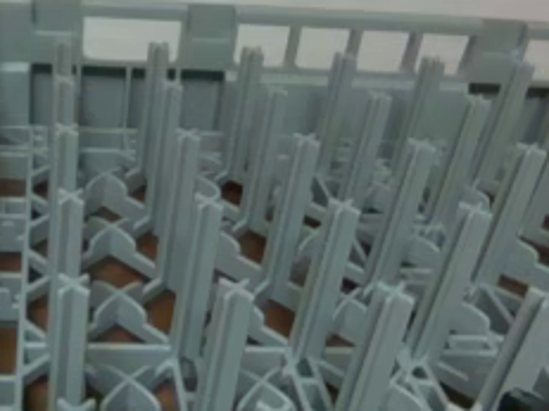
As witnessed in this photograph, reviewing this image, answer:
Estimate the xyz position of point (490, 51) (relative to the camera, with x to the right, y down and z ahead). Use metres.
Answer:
(0.126, -0.094, 0.504)

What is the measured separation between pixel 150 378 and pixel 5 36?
241mm

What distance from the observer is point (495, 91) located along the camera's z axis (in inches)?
20.29

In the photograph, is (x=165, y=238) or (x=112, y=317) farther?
(x=165, y=238)

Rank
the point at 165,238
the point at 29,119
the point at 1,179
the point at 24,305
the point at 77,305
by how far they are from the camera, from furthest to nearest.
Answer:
the point at 29,119
the point at 1,179
the point at 165,238
the point at 24,305
the point at 77,305

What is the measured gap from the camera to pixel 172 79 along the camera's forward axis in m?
0.471

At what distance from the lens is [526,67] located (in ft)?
1.630

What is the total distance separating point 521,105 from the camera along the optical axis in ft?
1.666

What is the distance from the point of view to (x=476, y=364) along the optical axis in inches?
14.06

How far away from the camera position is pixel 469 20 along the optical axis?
1.624 feet

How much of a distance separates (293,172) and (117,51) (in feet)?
0.632

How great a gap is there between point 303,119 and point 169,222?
15.3 centimetres

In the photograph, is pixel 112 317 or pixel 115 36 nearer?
pixel 112 317

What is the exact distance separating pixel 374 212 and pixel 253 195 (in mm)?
68

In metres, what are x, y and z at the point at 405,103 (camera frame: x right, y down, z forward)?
(0.074, -0.061, 0.484)

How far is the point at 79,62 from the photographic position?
45.4cm

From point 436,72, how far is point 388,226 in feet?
0.417

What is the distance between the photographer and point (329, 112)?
0.467 m

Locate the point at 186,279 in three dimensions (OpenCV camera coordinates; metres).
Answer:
(-0.036, 0.030, 0.313)

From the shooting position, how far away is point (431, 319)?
1.147 ft

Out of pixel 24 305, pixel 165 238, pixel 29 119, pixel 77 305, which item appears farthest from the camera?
pixel 29 119

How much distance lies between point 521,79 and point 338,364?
24.0 centimetres
